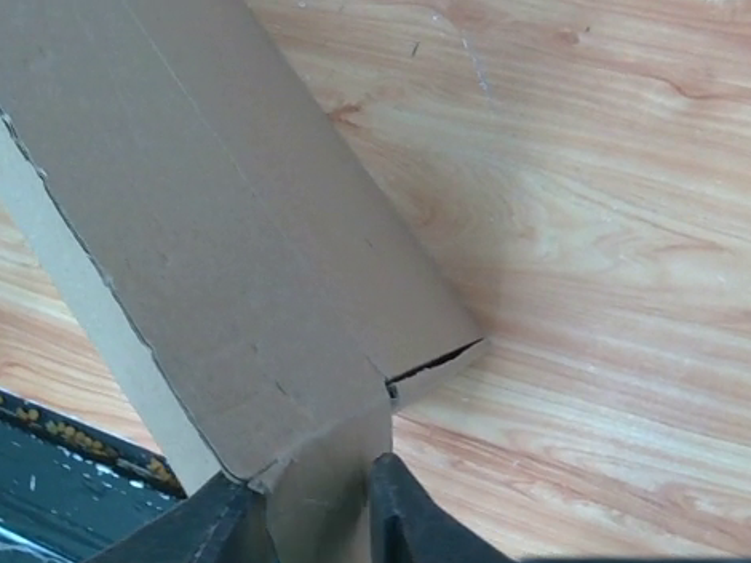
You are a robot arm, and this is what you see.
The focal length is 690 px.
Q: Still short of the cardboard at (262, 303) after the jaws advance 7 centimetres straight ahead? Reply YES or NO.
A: NO
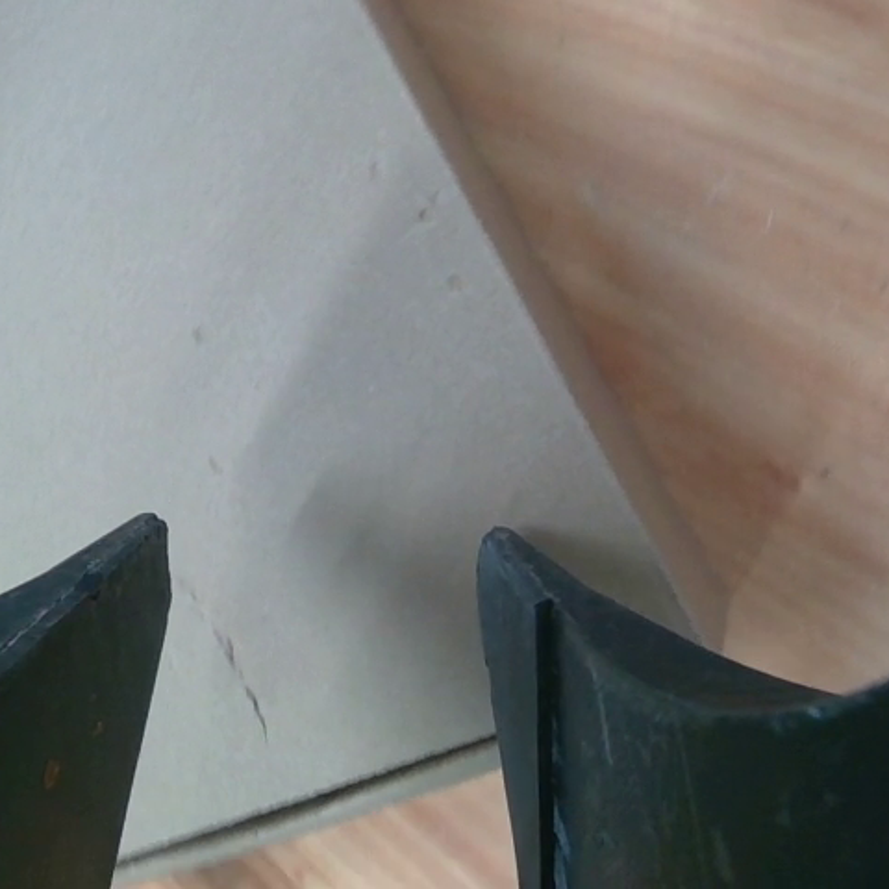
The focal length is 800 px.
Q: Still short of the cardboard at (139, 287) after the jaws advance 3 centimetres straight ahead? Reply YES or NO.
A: YES
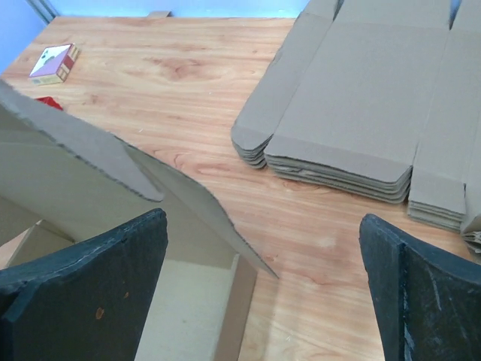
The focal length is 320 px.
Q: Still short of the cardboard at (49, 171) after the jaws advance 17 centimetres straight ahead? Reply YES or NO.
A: NO
